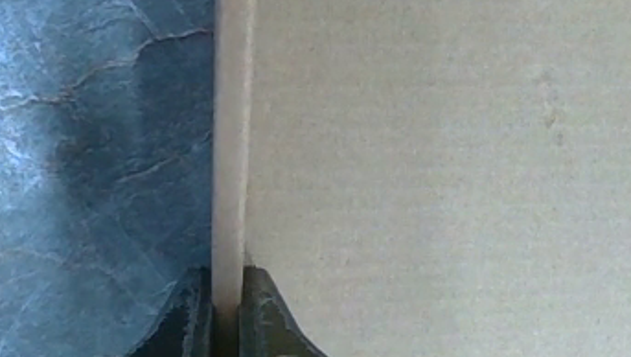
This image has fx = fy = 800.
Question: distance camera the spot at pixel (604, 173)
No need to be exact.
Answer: ~16cm

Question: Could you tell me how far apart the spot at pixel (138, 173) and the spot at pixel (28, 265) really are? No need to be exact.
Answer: ~3cm

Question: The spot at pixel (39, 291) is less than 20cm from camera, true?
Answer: yes

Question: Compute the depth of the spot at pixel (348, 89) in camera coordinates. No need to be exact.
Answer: ~15cm

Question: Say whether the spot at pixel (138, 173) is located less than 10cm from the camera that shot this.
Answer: no

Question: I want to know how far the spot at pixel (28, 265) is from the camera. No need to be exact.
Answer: ~14cm

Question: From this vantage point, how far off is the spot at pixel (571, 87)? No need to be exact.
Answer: ~16cm

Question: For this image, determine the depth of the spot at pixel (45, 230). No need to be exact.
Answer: ~14cm

